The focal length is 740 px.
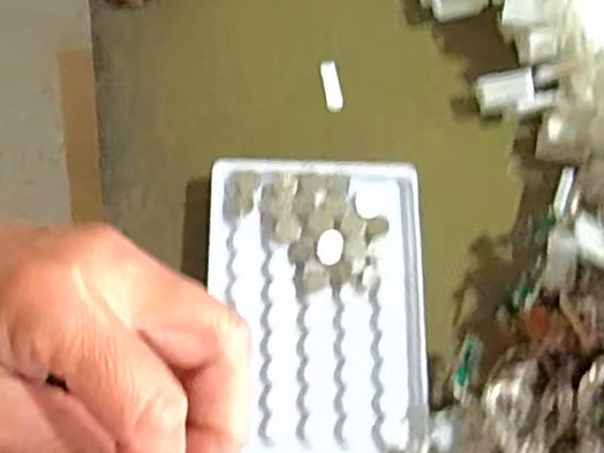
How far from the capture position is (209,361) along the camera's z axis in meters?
0.229

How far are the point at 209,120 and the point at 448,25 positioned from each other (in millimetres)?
133

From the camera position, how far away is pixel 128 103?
1.202 feet

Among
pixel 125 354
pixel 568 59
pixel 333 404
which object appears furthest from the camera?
pixel 568 59

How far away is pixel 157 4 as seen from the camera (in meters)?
0.377

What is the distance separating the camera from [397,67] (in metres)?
0.386

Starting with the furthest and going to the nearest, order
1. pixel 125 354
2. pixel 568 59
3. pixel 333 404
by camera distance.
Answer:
pixel 568 59 → pixel 333 404 → pixel 125 354

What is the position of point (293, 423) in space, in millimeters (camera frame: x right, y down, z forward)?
(-4, 83, 319)

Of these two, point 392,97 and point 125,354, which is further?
point 392,97

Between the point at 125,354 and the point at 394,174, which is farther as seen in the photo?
the point at 394,174

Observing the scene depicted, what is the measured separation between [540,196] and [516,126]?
0.122 ft

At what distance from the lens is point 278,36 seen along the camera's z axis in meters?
0.382

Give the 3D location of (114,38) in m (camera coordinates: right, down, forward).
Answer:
(-0.096, -0.096, 0.370)

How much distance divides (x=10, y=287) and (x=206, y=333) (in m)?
0.061

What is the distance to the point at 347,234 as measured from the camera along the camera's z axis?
336 millimetres

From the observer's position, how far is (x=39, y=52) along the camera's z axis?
3.972ft

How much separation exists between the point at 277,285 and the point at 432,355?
0.078 metres

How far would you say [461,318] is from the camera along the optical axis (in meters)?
0.349

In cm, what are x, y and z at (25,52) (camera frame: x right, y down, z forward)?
(-46.4, -29.3, 121.1)

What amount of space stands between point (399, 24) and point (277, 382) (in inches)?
7.69

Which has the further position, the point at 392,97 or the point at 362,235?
the point at 392,97

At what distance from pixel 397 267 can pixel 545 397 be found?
0.080 meters

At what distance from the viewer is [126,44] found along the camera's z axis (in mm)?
372
